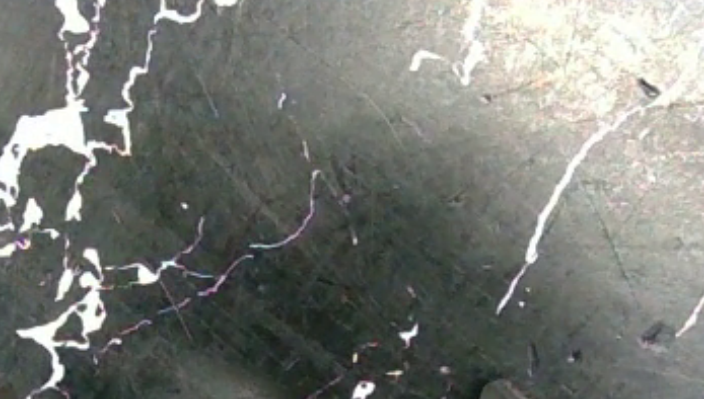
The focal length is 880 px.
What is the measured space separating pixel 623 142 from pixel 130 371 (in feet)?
0.314

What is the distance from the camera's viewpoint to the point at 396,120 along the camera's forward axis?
15.2cm

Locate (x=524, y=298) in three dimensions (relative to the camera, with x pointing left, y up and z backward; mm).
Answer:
(-29, -17, -152)

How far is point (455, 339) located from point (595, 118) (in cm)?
4.3

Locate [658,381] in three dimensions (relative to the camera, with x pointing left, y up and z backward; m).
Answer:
(-0.052, -0.031, -0.150)

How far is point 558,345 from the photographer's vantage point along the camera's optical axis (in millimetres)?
151

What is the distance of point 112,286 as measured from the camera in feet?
0.524

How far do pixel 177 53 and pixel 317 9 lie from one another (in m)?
0.026

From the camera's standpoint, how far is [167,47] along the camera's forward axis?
0.156m

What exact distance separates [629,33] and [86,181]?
9.6 cm

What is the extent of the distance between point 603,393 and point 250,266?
65mm

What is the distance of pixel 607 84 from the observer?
0.148 meters

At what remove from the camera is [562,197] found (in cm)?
15.0

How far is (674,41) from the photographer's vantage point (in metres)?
0.147

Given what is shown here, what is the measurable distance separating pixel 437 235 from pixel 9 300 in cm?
8.1

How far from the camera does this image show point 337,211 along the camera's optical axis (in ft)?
0.506

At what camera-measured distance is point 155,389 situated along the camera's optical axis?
0.525 feet

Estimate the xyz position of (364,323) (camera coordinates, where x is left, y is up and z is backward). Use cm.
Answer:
(-0.2, -2.2, -15.5)
